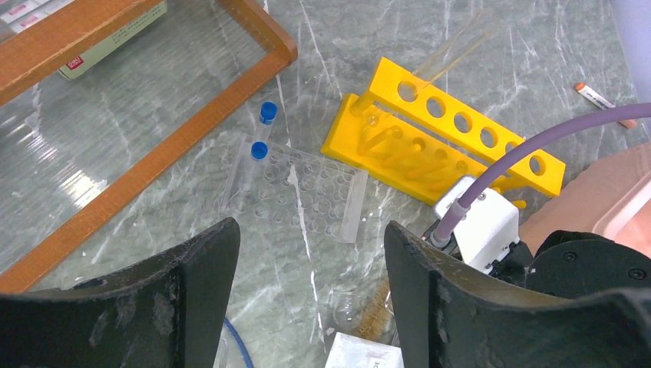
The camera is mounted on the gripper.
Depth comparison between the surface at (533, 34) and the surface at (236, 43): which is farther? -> The surface at (533, 34)
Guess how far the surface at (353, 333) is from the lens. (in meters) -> Around 0.340 meters
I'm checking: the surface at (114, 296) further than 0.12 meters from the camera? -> No
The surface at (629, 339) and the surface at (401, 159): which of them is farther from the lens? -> The surface at (401, 159)
